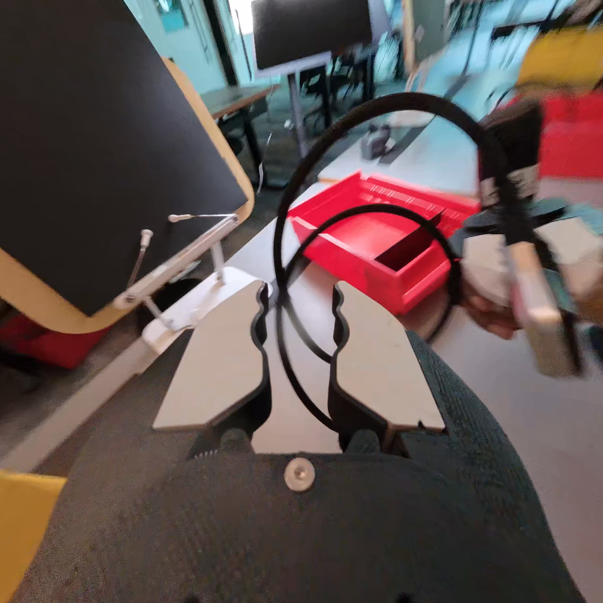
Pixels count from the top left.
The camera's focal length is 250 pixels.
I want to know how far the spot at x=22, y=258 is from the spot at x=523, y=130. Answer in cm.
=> 48.0 cm
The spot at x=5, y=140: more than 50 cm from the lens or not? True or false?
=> false
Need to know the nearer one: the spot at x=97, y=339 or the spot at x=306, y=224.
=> the spot at x=306, y=224
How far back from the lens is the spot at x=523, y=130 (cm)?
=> 20.3 cm
